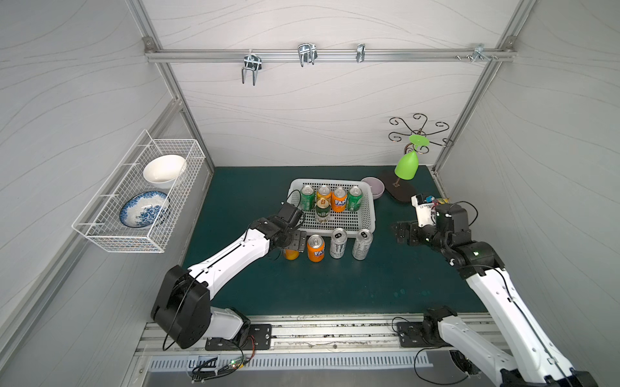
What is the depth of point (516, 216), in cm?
79.3
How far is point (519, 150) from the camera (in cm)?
78.2
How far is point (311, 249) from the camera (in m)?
0.845
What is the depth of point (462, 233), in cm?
54.4
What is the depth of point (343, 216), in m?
1.055
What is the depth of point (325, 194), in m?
0.999
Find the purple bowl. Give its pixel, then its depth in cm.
(377, 186), 112.1 cm
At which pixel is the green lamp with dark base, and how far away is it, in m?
(399, 186), 1.154 m
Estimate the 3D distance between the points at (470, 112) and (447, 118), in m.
0.092
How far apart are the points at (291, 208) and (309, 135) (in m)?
0.569
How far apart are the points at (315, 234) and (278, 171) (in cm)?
50.1
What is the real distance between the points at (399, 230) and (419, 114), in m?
0.573
